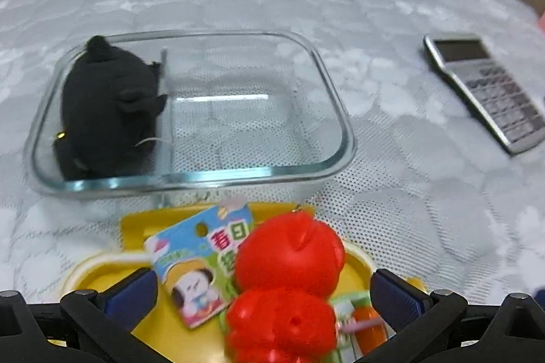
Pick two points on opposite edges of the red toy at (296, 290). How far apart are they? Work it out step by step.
Physical size ≈ 4.3 cm
Opposite edges: (237, 284), (331, 294)
Apparent size = √((331 − 237)² + (294 − 284)²) = 95 px
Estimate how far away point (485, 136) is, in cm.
30.4
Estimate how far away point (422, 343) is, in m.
0.068
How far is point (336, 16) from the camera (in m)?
0.387
